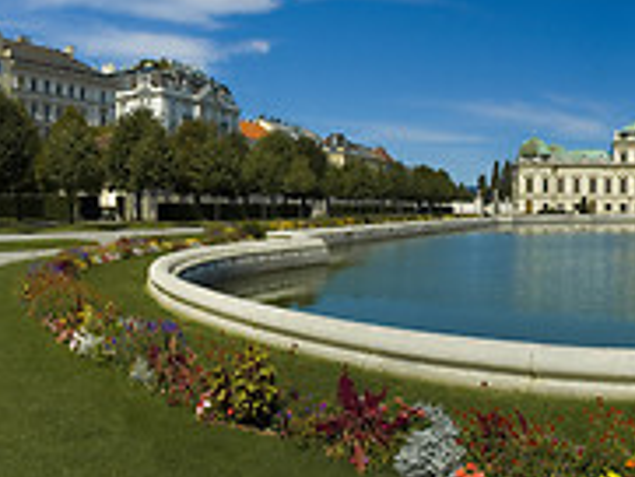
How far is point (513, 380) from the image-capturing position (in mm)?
10407

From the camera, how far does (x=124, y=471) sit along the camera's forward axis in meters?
9.51

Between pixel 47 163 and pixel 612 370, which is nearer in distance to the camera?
pixel 612 370

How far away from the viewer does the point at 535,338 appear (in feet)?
51.2

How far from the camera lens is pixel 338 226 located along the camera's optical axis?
1977 inches

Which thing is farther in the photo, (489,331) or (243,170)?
(243,170)

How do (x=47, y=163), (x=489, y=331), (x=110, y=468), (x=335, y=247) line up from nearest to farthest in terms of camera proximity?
(x=110, y=468) < (x=489, y=331) < (x=335, y=247) < (x=47, y=163)

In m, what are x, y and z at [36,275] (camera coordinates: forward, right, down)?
(22.12, -4.36, 0.64)

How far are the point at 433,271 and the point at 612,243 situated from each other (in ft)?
59.9

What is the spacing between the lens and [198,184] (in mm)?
68194

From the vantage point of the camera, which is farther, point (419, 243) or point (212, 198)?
point (212, 198)

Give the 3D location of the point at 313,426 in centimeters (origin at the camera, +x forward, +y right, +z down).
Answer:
(937, 7, 152)

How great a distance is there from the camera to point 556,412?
374 inches

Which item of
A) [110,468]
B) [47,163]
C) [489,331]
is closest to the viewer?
[110,468]

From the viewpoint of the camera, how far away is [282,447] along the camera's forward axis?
9.53 m

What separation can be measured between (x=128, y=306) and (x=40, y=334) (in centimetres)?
401

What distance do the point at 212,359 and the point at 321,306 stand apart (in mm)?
10321

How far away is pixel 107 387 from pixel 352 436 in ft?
14.1

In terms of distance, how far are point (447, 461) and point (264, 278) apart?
75.7 ft

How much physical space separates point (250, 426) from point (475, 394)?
1.98 metres

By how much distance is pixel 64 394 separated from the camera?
12.4 m

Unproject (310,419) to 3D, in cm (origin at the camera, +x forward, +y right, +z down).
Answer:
(945, 5, 147)

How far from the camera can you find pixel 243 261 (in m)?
33.4
